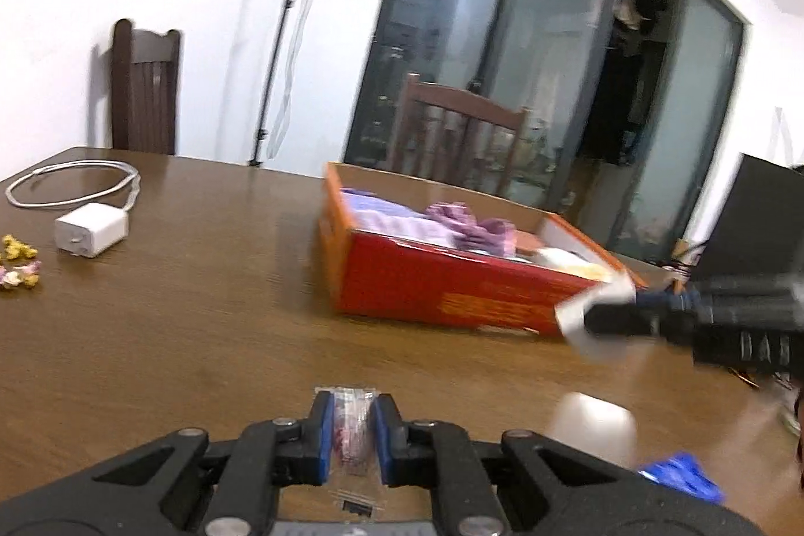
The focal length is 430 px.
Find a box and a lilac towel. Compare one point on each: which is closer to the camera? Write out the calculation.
Box: at (375, 275), depth: about 32.7 cm
Lilac towel: at (485, 235), depth: about 47.5 cm
Comparison: 32.7 < 47.5
Closer to the camera: box
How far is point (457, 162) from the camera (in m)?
1.331
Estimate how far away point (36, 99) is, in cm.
46.3
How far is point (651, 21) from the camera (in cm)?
209.0
